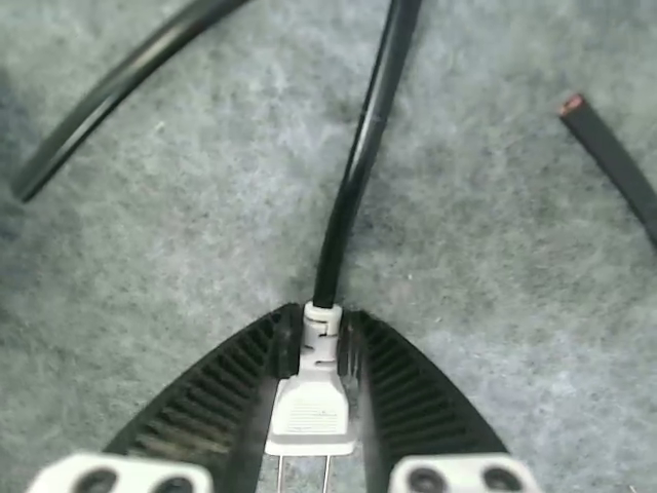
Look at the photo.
Prompt: What is the distance between the camera and the surface at x=346, y=163?
Response: 12 cm

Prompt: The surface at x=20, y=62 is how far from the camera?
Response: 12 cm

Prompt: Taking 30 cm as the threshold, is the surface at x=133, y=52 beyond it from the camera?
Response: no

Prompt: Looking at this photo, what's the depth of the surface at x=131, y=205?
Response: 13 cm

